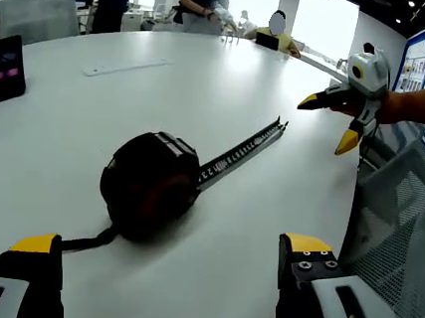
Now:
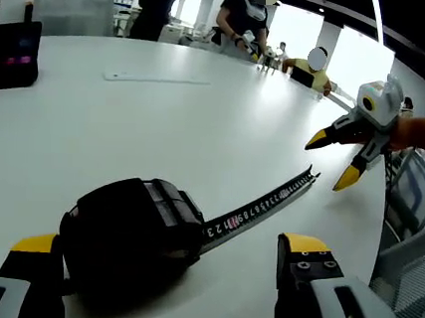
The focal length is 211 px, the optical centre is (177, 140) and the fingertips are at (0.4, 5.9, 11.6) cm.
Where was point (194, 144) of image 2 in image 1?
[177, 115]
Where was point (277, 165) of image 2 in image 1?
[250, 120]
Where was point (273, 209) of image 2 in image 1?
[250, 153]
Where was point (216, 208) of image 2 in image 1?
[205, 157]
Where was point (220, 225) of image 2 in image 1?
[210, 168]
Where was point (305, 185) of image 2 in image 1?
[275, 133]
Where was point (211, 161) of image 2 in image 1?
[194, 125]
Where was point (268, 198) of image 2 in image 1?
[245, 145]
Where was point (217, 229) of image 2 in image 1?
[209, 171]
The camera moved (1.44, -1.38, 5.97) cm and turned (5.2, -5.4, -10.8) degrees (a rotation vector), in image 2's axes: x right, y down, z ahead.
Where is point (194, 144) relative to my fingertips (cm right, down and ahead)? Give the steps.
Same point in image 1: (177, 115)
Lens distortion: small
With the camera's turn undone = (177, 115) rotated by (-5.2, 5.4, 10.8) degrees = (200, 136)
Shift in y = 136 - 144 = -8 px, too small to triangulate
Depth ≈ 31.6 cm
Right of the camera = (x - centre x) · depth / focal length = (194 - 177) · 31.6 / 211 = 2.5 cm
Down from the camera = (y - centre y) · depth / focal length = (144 - 140) · 31.6 / 211 = 0.6 cm
From the fingertips = (right, down, depth) - fingertips = (2.5, 0.6, 31.6) - (0.4, 5.9, 11.6) = (2.1, -5.3, 20.0) cm
Between the fingers? no
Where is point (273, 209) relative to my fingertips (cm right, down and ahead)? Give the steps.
Same point in image 1: (250, 153)
Lens distortion: too large to triangulate
Depth ≈ 22.7 cm
Right of the camera ≈ 11.6 cm
Down from the camera ≈ 8.3 cm
From the fingertips = (right, down, depth) - fingertips = (11.6, 8.3, 22.7) - (0.4, 5.9, 11.6) = (11.2, 2.4, 11.1) cm
Between the fingers? no
